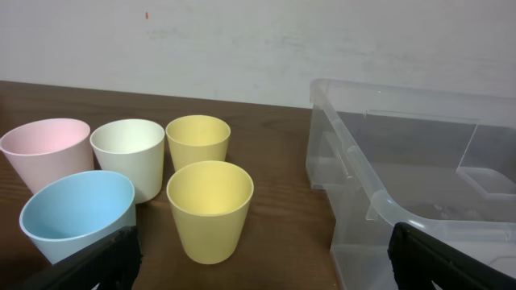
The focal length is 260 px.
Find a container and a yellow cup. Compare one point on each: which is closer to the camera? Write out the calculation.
Container: at (411, 155), depth: about 44.5 cm
Yellow cup: at (210, 188), depth: about 27.3 cm
Comparison: 27.3 < 44.5
Closer: yellow cup
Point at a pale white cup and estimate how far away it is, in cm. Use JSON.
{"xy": [127, 140], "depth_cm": 32.5}
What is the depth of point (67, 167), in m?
0.271
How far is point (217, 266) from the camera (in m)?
0.261
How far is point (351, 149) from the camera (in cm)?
22.4
